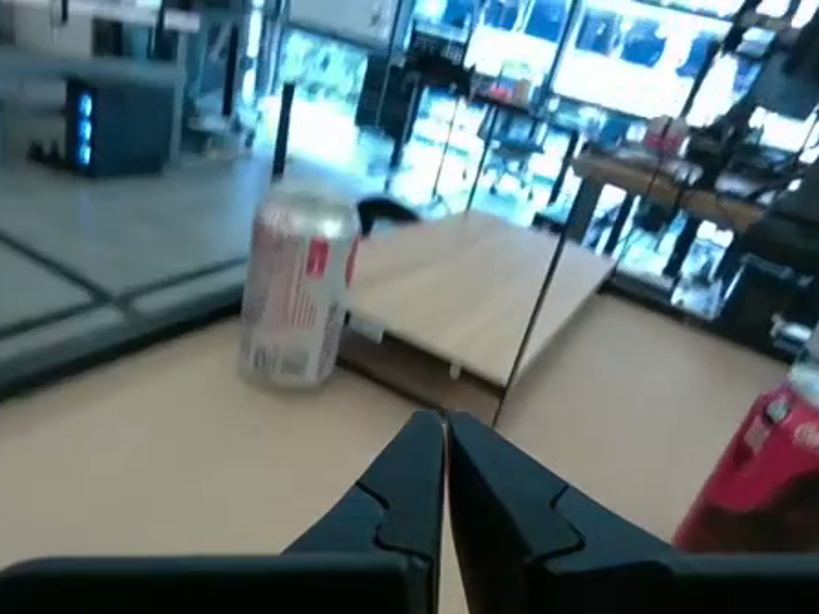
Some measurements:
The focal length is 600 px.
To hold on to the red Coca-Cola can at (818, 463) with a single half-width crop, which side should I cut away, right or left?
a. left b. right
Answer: a
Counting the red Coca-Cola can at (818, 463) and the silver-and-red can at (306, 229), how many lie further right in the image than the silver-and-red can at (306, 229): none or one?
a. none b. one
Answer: b
